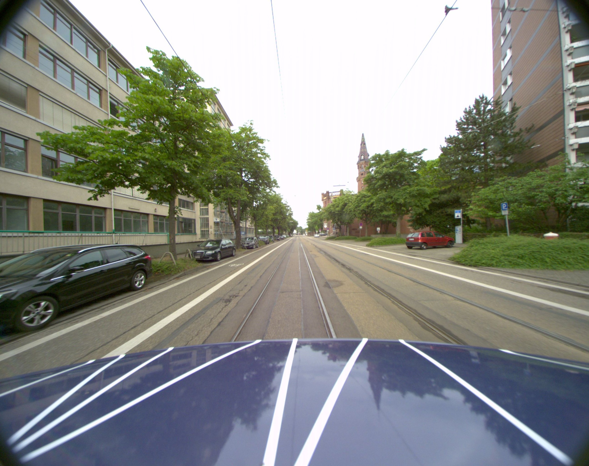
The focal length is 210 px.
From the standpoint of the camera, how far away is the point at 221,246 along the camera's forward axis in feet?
46.2

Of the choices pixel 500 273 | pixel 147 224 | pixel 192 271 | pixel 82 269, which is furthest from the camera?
pixel 147 224

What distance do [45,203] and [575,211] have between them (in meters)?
37.3

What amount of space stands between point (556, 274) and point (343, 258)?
323 inches

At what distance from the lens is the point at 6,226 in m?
13.6

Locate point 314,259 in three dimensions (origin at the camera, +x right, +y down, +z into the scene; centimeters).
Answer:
(115, 148, 1255)

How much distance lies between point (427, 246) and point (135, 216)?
1299 inches

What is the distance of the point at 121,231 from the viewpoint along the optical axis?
26828 mm

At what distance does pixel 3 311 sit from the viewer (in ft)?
11.4

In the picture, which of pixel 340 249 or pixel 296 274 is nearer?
pixel 296 274

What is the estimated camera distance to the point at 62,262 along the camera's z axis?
4719mm

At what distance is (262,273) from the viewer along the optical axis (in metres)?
8.83

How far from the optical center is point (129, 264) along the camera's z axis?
6.29m

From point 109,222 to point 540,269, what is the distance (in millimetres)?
30745

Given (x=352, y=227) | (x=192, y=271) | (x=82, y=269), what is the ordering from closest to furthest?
(x=82, y=269)
(x=192, y=271)
(x=352, y=227)

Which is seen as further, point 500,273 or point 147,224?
point 147,224

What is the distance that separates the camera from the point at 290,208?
6382 centimetres

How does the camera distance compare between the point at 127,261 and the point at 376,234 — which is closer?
the point at 127,261

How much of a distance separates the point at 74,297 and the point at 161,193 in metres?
5.52

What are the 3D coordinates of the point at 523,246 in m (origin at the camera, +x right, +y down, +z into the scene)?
(9.36, 0.44, 8.49)

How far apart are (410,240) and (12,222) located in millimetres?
29910

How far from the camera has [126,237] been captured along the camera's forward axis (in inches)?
891

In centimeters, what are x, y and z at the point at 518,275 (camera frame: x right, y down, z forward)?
(775, 138, 718)
